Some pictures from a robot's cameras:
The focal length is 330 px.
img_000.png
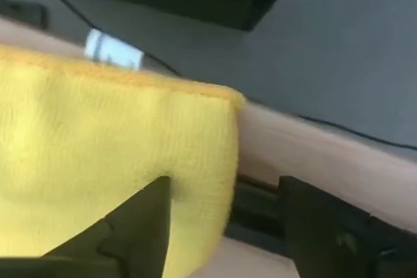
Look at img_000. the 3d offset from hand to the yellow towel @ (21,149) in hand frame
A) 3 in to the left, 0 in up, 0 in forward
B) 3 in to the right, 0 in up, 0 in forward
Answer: A
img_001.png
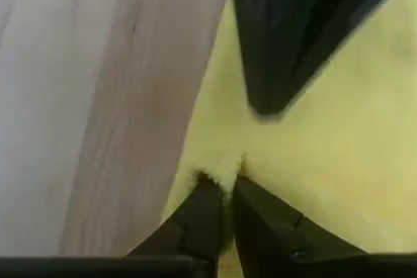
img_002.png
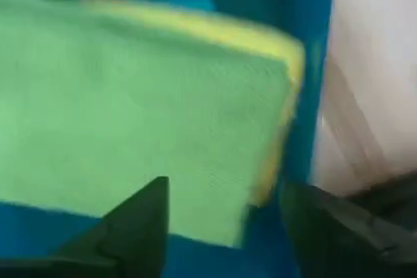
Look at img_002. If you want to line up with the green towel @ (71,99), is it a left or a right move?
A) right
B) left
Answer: B
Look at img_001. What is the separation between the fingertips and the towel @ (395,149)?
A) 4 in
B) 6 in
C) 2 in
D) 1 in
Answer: A
